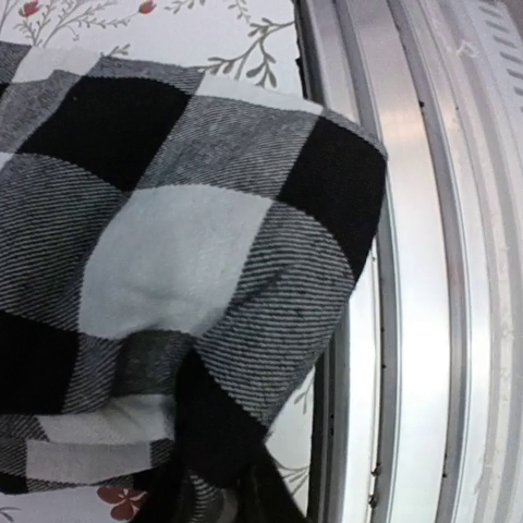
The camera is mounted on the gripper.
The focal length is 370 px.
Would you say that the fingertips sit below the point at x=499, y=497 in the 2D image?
No.
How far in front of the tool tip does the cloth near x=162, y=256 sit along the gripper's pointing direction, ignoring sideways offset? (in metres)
0.015 m.
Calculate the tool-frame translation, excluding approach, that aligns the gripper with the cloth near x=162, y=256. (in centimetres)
1.3 cm to the left, then 5.0 cm up.
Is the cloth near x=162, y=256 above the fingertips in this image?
Yes.
